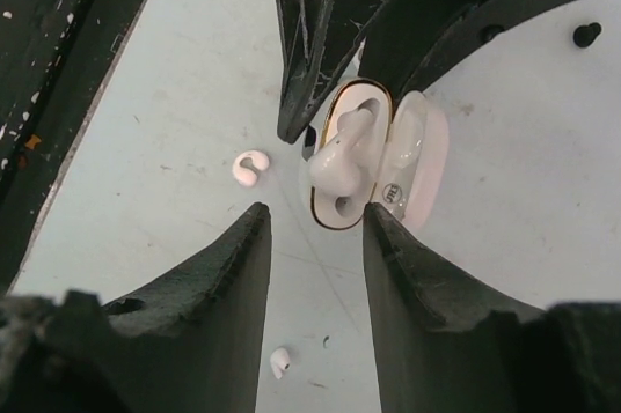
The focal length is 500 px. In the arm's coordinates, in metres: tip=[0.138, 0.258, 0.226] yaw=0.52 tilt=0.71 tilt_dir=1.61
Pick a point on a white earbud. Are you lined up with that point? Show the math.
White earbud: pixel (335, 169)
Going straight down, the gripper lands at: (201, 100)
Error right in the image ≈ 0.010 m
Error up in the image ≈ 0.010 m, ignoring height (the point only appears below the landing spot because of the viewpoint)
Image right, in the arm's axes = (cos(yaw), sin(yaw)) = (cos(0.52), sin(0.52)) = (0.868, 0.497)
Image up, in the arm's axes = (-sin(yaw), cos(yaw)) = (-0.497, 0.868)
Move = error right * image right + error up * image up = 0.010 * (0.868, 0.497) + 0.010 * (-0.497, 0.868) = (0.004, 0.014) m
New position = tip + move = (0.138, 0.258) + (0.004, 0.014) = (0.142, 0.272) m
Length of the move = sqrt(0.004^2 + 0.014^2) = 0.015 m
Lined up (within 0.02 m)? 0.015 < 0.02, so yes
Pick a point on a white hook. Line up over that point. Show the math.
White hook: pixel (246, 175)
Going straight down, the gripper lands at: (201, 100)
Error right in the image ≈ 0.027 m
Error up in the image ≈ -0.056 m
Image right, in the arm's axes = (cos(yaw), sin(yaw)) = (cos(0.52), sin(0.52)) = (0.868, 0.497)
Image up, in the arm's axes = (-sin(yaw), cos(yaw)) = (-0.497, 0.868)
Move = error right * image right + error up * image up = 0.027 * (0.868, 0.497) + (-0.056) * (-0.497, 0.868) = (0.051, -0.035) m
New position = tip + move = (0.138, 0.258) + (0.051, -0.035) = (0.189, 0.223) m
Length of the move = sqrt(0.051^2 + (-0.035)^2) = 0.062 m
Already lined up (within 0.02 m)? 0.062 >= 0.02, so no
